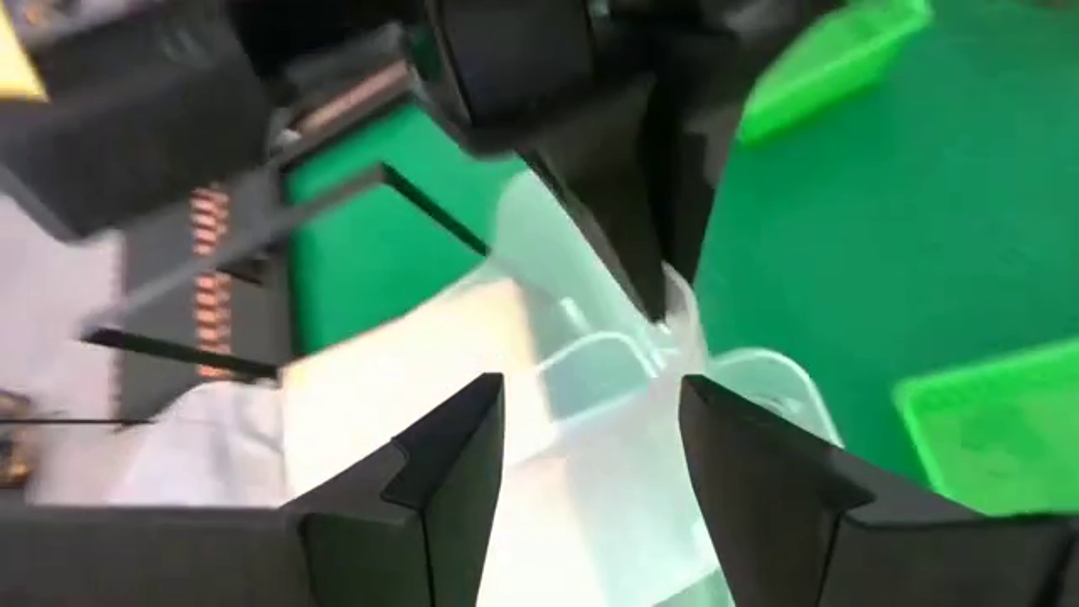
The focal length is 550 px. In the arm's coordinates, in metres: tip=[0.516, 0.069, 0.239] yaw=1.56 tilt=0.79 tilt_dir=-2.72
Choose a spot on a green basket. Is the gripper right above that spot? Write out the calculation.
Green basket: pixel (990, 413)
Going straight down, the gripper lands at: (724, 472)
Gap right in the picture ≈ 0.132 m
Gap up in the picture ≈ 0.023 m
Picture right, in the arm's axes = (cos(yaw), sin(yaw)) = (cos(1.56), sin(1.56)) = (0.011, 1.000)
Picture up, in the arm's axes = (-sin(yaw), cos(yaw)) = (-1.000, 0.011)
Move = gap right × picture right + gap up × picture up = 0.132 × (0.011, 1.000) + 0.023 × (-1.000, 0.011) = (-0.022, 0.132) m
New position = tip + move = (0.516, 0.069) + (-0.022, 0.132) = (0.494, 0.201) m
Distance to move = √((-0.022)² + 0.132²) = 0.134 m
Lined up (within 0.02 m)? 0.134 ≥ 0.02, so no
